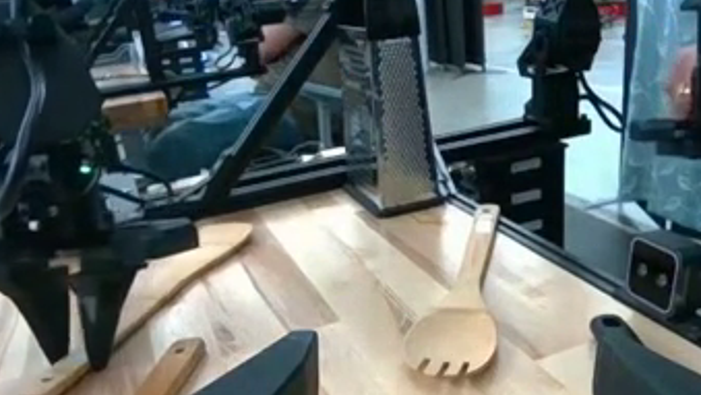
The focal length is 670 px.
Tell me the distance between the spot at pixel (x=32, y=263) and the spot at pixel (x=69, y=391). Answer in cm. 9.1 centimeters
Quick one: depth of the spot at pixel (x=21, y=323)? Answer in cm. 56.7 centimeters
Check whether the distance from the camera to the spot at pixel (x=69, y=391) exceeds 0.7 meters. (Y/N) N
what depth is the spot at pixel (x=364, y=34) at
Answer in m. 0.676 meters
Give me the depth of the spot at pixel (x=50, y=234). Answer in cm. 43.5 centimeters
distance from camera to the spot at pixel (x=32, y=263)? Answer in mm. 445 millimeters
